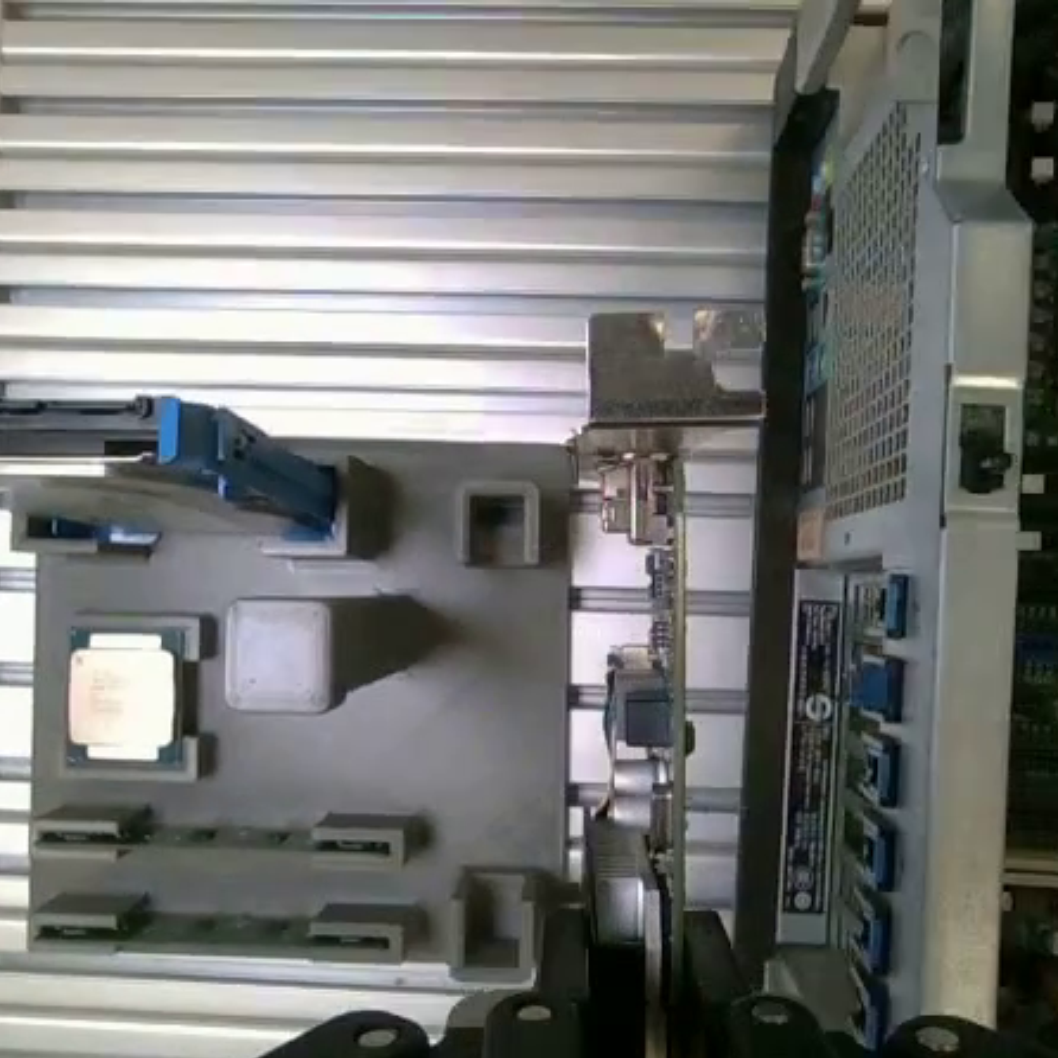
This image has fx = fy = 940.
| the square silver processor chip seen at (124,670) distance to camera (centimeters) | 36.1 |
| the square silver processor chip seen at (124,670)_width (centimeters) | 4.3 |
